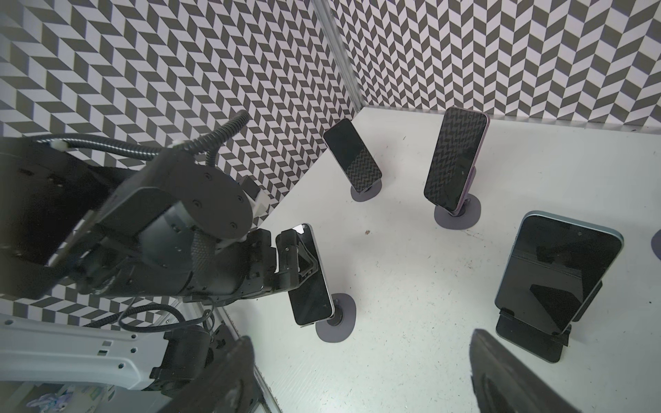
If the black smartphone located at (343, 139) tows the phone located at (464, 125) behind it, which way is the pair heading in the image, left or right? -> left
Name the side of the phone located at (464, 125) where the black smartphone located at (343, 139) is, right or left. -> left
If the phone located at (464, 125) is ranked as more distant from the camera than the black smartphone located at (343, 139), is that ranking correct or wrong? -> wrong
